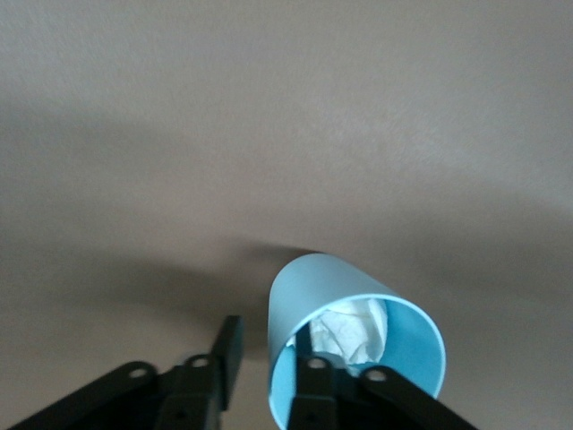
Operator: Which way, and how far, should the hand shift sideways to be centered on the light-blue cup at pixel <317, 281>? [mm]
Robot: right 23
